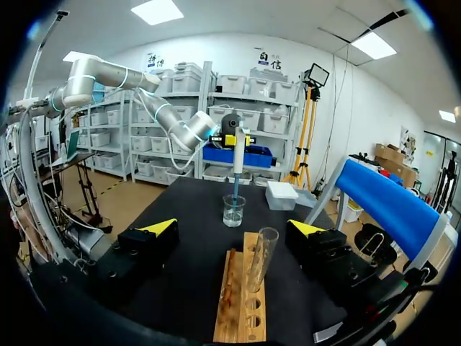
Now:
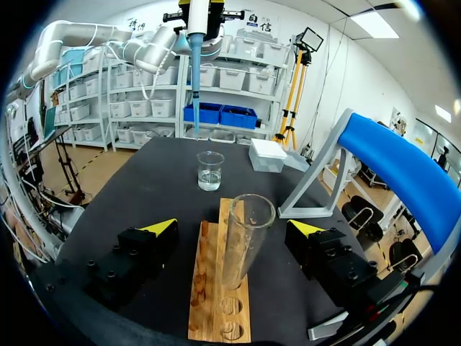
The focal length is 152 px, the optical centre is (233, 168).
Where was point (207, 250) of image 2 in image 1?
[233, 270]
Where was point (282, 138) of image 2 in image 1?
[296, 174]
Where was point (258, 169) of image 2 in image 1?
[273, 208]
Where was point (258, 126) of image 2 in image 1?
[274, 164]
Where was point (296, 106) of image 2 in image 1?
[308, 142]
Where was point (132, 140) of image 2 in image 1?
[152, 173]
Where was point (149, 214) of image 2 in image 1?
[182, 244]
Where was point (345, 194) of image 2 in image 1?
[359, 222]
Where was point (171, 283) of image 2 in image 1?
[202, 296]
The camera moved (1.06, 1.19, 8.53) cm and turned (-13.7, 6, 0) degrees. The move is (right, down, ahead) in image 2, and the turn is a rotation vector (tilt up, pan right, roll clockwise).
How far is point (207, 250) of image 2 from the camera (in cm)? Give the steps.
Same point in image 1: (233, 270)
Lens distortion: too large to triangulate
Depth by eye ~ 20.9 cm
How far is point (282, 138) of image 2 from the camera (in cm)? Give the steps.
Same point in image 1: (296, 174)
Lens distortion: small
With the camera's turn undone = (296, 174) rotated by (13.7, -6, 0) degrees = (279, 138)
Disparity in x = 279 - 282 = -3 px, too small to triangulate
Depth by eye ~ 164.1 cm
